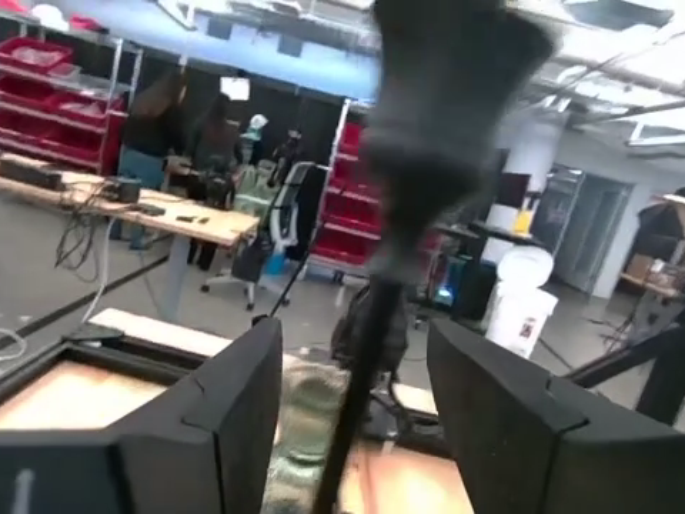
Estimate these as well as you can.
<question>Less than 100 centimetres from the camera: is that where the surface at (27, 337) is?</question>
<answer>No</answer>
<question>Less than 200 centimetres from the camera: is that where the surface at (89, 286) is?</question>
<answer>No</answer>
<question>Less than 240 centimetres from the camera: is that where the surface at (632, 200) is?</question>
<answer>No</answer>
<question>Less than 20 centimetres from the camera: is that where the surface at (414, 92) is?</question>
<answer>Yes</answer>
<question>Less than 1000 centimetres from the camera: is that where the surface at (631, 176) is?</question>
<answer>Yes</answer>
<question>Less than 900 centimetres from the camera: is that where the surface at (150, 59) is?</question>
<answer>Yes</answer>
